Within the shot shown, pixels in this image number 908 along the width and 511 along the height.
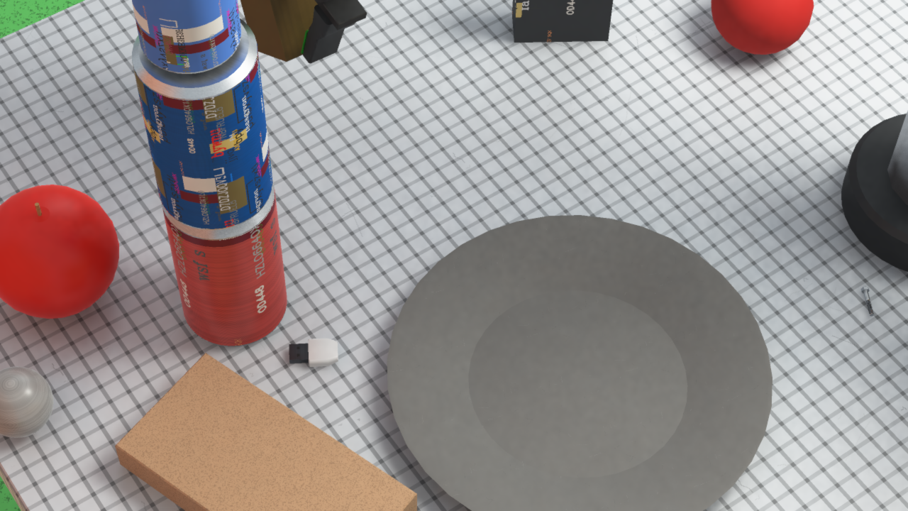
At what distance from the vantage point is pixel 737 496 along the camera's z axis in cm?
105.1

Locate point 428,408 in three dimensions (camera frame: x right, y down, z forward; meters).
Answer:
(-0.015, 0.093, 1.069)

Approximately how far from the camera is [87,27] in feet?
4.149

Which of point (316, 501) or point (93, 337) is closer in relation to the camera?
point (316, 501)

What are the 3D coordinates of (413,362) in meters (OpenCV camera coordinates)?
(-0.025, 0.066, 1.086)

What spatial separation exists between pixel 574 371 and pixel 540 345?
0.092ft

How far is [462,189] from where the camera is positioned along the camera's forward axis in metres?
1.184

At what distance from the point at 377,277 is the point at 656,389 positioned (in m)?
0.195

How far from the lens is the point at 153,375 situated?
1.095 metres

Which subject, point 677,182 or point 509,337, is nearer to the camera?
point 509,337

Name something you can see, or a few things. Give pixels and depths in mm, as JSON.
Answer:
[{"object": "USB stick", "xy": [315, 352], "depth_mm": 1098}, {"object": "ball", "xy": [23, 402], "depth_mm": 1039}]

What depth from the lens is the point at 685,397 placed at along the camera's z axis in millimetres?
1086

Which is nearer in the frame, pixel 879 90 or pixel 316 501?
pixel 316 501

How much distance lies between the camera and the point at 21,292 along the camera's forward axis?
3.510 feet

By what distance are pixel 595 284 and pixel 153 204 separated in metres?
0.298

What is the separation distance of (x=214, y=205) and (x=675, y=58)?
0.412 meters

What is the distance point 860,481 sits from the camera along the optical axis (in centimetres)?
105.8

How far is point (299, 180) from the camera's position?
118.6cm
